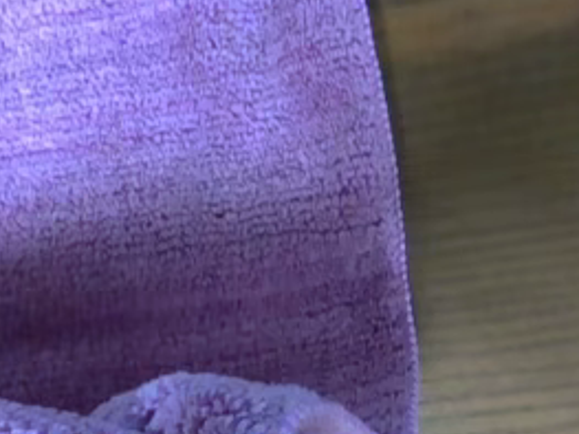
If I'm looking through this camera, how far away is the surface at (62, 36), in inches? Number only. 8
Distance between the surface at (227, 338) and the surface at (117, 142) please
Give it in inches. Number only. 2
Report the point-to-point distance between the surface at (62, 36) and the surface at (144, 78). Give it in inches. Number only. 1
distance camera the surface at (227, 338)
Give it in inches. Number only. 7
